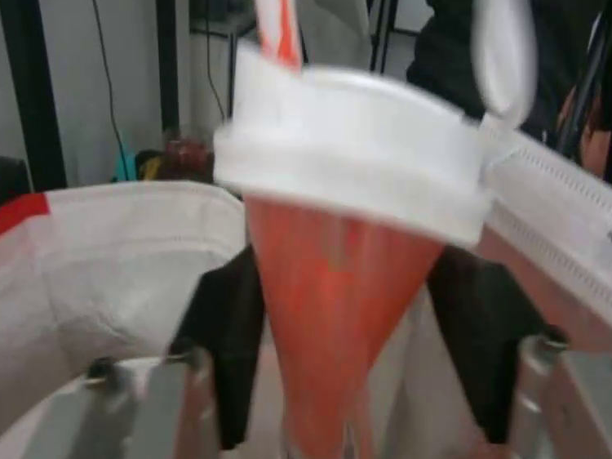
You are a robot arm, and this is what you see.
> Which is farther away in this picture, the point at [84, 33] or the point at [23, 81]?
(A) the point at [84, 33]
(B) the point at [23, 81]
(A) the point at [84, 33]
> From where this photo was taken, how far away is the point at [189, 62]?
(A) 61.2 inches
(B) 110.0 inches
(C) 34.1 inches
(D) 19.0 inches
(A) 61.2 inches
> What is the distance between the camera and the point at [548, 55]?
(A) 16.7 inches
(B) 27.7 inches
(C) 10.1 inches
(B) 27.7 inches
